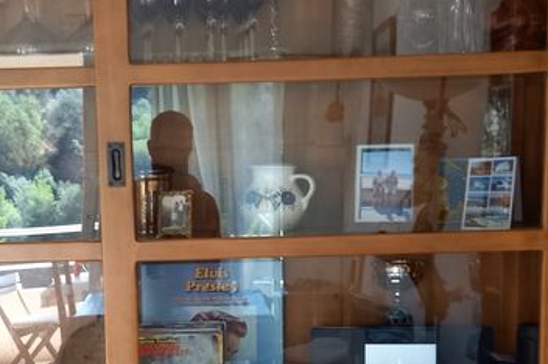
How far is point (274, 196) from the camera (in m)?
2.226
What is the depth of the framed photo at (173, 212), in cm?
224.7
